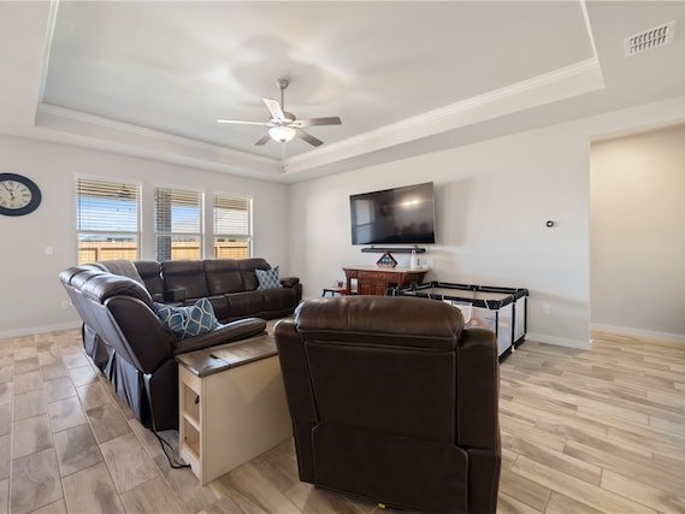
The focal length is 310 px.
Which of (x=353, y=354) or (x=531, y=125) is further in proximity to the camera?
(x=531, y=125)

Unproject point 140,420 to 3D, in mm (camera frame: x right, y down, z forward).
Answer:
(-1322, 1069, 2020)

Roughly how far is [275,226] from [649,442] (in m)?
6.35

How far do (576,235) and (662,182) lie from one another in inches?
57.7

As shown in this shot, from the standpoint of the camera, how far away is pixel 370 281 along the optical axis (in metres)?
4.95

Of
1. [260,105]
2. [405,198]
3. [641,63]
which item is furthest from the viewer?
[405,198]

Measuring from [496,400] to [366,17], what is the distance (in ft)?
8.74

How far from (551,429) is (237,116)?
4517 millimetres

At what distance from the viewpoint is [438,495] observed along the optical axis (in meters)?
1.24

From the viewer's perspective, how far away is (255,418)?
5.72 ft

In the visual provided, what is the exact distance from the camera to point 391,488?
1313 millimetres

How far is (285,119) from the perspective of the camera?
10.6 ft

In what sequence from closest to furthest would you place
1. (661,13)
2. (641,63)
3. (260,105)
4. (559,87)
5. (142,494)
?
(142,494) → (661,13) → (641,63) → (559,87) → (260,105)

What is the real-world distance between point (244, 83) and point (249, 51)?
571mm

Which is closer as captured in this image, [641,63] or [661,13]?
[661,13]

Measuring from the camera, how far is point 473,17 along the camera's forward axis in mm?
2396

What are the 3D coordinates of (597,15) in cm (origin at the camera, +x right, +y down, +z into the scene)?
(165, -156, 206)

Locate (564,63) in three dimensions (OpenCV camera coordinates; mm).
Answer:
(2077, -1820, 2985)

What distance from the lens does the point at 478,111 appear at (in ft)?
12.1

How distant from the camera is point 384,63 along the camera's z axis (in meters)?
2.97

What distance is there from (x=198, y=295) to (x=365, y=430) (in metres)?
4.10

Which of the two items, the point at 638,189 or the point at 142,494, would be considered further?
the point at 638,189

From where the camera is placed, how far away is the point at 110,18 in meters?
2.34
